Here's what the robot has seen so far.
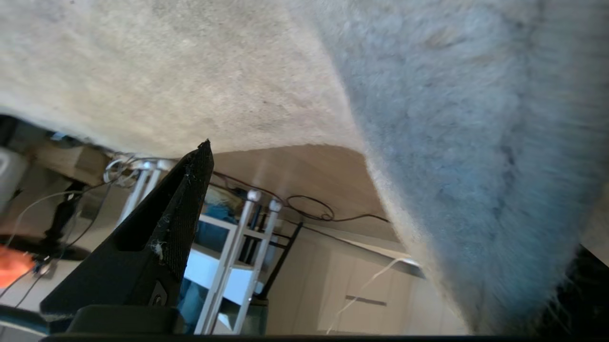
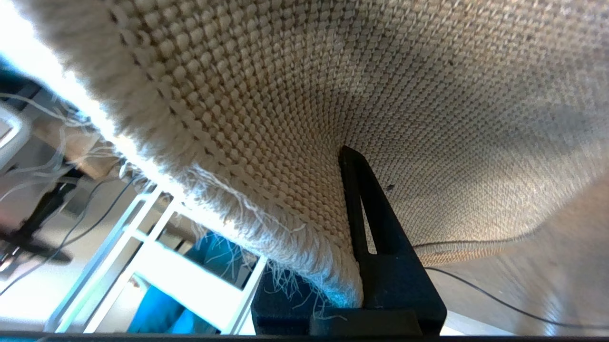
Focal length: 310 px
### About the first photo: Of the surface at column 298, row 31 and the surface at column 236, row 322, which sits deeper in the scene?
It's the surface at column 236, row 322.

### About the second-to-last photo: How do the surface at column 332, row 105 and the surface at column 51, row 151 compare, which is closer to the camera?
The surface at column 332, row 105, by the look of it.

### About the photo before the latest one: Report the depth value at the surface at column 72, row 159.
I'd estimate 4.2 feet.

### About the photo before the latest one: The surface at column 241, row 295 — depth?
Estimated at 4.1 feet.

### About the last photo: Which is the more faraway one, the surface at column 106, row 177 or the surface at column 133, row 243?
The surface at column 106, row 177 is more distant.

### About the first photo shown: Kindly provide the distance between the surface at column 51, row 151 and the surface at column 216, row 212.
I'd say 2.4 feet.

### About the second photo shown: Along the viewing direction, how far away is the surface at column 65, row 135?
I'd estimate 3.5 feet.

